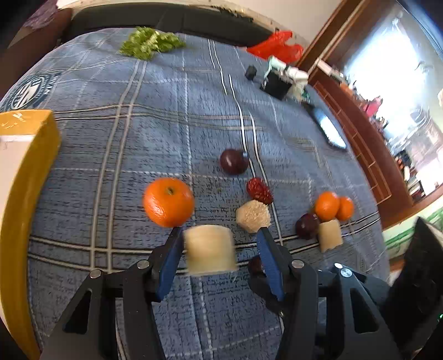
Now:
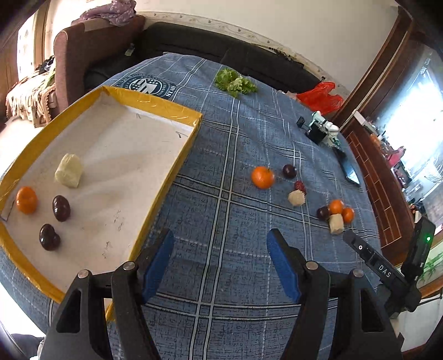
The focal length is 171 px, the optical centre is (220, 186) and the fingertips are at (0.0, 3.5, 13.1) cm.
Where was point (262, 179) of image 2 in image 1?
[162, 212]
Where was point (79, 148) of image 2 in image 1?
out of view
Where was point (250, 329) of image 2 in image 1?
out of view
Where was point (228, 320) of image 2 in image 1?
out of view
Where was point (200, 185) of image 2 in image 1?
[62, 250]
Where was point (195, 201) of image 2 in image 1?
[61, 284]
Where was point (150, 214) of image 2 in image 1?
out of view
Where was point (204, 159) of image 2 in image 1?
[66, 192]
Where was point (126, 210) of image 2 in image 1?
out of view
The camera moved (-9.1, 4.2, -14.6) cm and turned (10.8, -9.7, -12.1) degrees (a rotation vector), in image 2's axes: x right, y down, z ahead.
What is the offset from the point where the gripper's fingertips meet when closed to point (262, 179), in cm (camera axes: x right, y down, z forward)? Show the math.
In image 1: (162, 212)
Lens distortion: small
Without the rotation = (162, 212) rotated by (-10.8, 9.7, 12.1) degrees = (184, 234)
Parallax in x = 184 − 262 = -78 px
Pixels from centre = 184 − 220 = -36 px
Depth = (focal length × move right − pixels from centre × move ahead) ÷ parallax = (171 × (-9.1) − (-36) × (-14.6)) ÷ (-78) = (-1556.1 − 525.6) ÷ (-78) = -2081.7 ÷ (-78) = 26.7 cm
Right of the camera = (x − centre x) × depth ÷ focal length = (262 − 220) × 26.7 ÷ 171 = 6.6 cm
Down from the camera = (y − centre y) × depth ÷ focal length = (179 − 186) × 26.7 ÷ 171 = -1.1 cm
From the fingertips = (right, down, depth) − fingertips = (6.6, -1.1, 26.7) − (0.0, 3.5, 13.1) = (6.6, -4.6, 13.6) cm
Between the fingers? no
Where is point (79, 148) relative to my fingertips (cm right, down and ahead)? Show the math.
In image 1: out of view, so can't triangulate
Depth ≈ 19.3 cm
Right of the camera ≈ -22.1 cm
Down from the camera ≈ -5.9 cm
From the fingertips = (right, down, depth) − fingertips = (-22.1, -5.9, 19.3) − (0.0, 3.5, 13.1) = (-22.1, -9.4, 6.2) cm
Between the fingers? no
